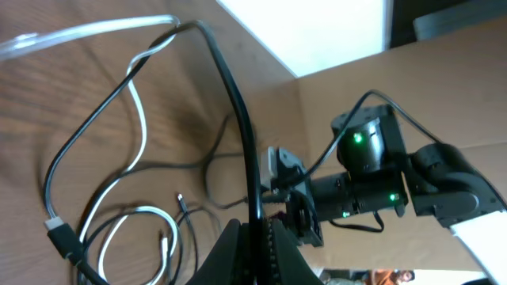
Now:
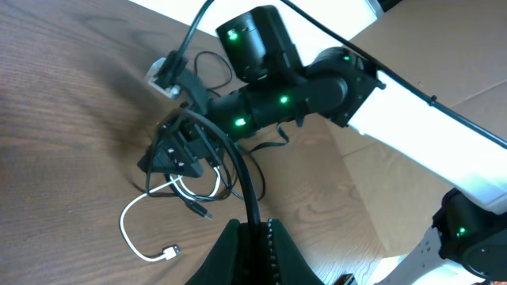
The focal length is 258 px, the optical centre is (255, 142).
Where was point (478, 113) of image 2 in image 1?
hidden
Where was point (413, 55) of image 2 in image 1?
[403, 98]
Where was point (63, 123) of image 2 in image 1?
[83, 107]
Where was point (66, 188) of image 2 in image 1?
[79, 197]
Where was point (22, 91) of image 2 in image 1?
[38, 53]
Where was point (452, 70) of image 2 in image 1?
[430, 123]
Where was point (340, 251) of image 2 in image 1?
hidden
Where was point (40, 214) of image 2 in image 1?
[46, 231]
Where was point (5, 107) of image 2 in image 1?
[15, 73]
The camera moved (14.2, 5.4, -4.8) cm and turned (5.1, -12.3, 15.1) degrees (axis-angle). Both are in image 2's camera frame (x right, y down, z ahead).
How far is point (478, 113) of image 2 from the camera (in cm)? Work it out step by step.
In image 1: hidden, so can't triangulate
Depth by eye ≈ 79.1 cm
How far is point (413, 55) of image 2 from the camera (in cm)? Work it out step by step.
In image 1: (403, 98)
Lens distortion: small
With the camera's turn undone = (403, 98) rotated by (-5.1, 12.3, -15.1) degrees = (466, 66)
Shift in x = 466 - 413 = 53 px
Pixels from centre = 466 - 255 = 211 px
Depth = (focal length × move right - pixels from centre × move ahead) / shift = (258 × 14.2 - 211 × (-4.8)) / 53 = (3663.6 - (-1012.8)) / 53 = 4676.4 / 53 = 88.2 cm
